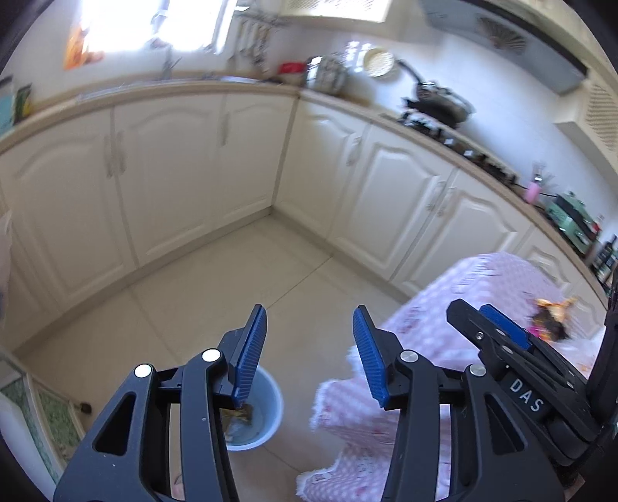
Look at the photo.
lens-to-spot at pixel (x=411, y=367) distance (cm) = 6.9
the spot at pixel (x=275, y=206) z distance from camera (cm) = 142.6
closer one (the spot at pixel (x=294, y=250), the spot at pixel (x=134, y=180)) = spot at pixel (x=134, y=180)
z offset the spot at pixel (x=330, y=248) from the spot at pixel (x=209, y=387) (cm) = 125.5
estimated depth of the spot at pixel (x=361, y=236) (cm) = 116.3
